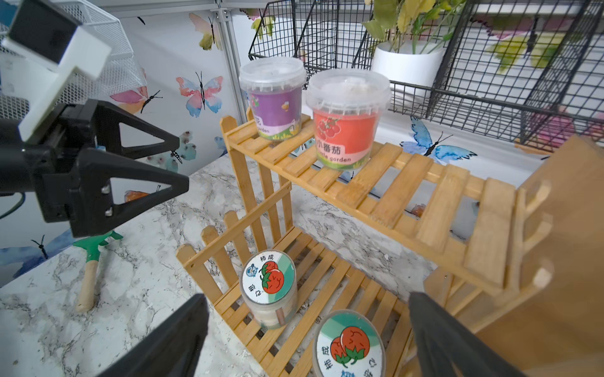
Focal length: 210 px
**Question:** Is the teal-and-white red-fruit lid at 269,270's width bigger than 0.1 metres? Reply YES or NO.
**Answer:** NO

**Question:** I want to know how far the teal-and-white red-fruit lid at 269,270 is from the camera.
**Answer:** 0.316 metres, roughly.

